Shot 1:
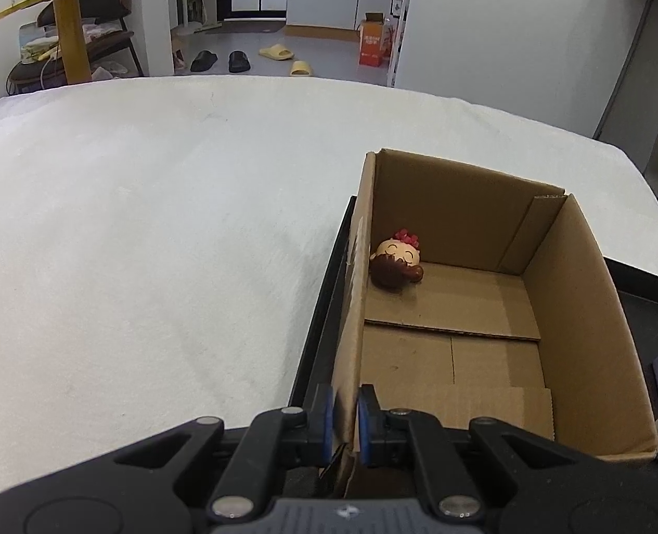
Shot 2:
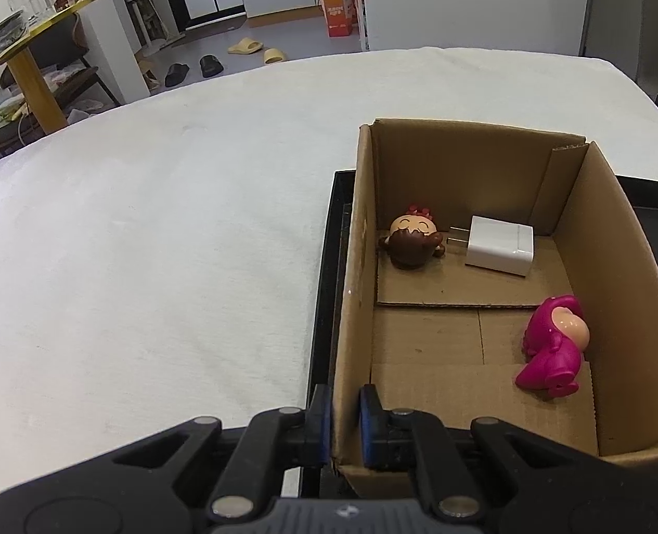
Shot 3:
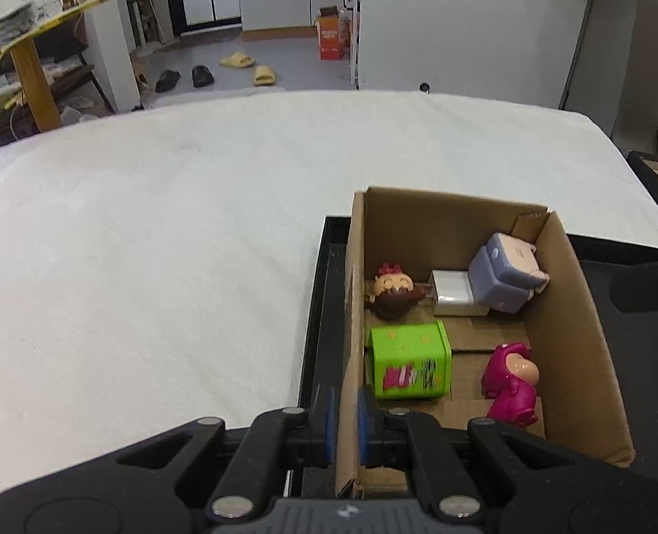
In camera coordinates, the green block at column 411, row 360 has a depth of 24 cm.
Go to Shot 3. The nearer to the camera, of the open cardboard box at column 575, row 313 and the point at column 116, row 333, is the open cardboard box at column 575, row 313.
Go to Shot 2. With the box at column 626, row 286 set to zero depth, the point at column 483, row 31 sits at 113 cm.
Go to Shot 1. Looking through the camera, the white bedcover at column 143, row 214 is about 34 cm away.
